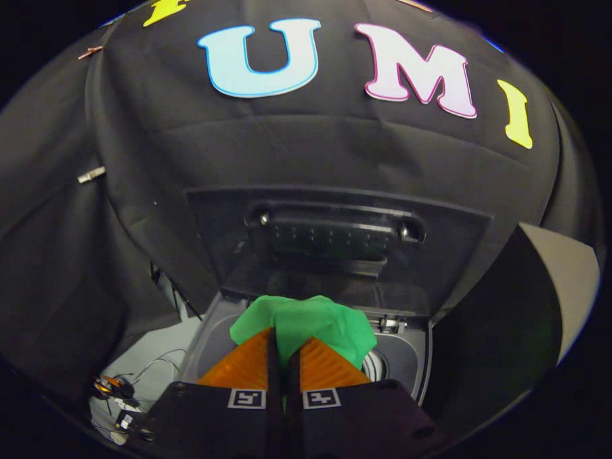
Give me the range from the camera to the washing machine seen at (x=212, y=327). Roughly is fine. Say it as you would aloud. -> thirty centimetres
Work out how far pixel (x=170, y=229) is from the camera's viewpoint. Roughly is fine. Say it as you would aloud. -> seventy-five centimetres
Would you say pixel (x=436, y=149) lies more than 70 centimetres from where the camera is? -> no
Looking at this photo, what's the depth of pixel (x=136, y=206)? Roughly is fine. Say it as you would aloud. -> sixty-seven centimetres
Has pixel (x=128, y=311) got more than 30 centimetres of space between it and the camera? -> yes
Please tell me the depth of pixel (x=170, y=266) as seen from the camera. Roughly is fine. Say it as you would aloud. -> eighty-six centimetres
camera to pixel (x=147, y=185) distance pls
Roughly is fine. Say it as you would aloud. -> sixty-three centimetres
